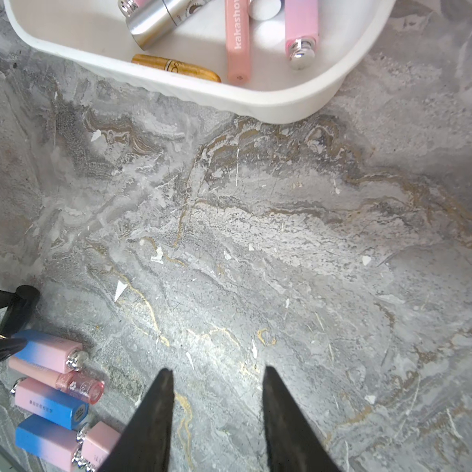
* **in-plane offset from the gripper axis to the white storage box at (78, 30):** Left: 11.9 cm, up: 13.0 cm.
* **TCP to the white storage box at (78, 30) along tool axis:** 20.3 cm.
